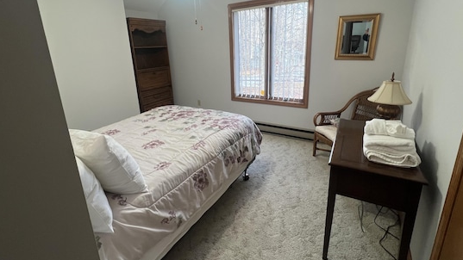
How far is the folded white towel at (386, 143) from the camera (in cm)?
123.1
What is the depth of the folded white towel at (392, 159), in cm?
119.6
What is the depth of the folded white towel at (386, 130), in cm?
136.2
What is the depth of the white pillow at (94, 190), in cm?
101.0
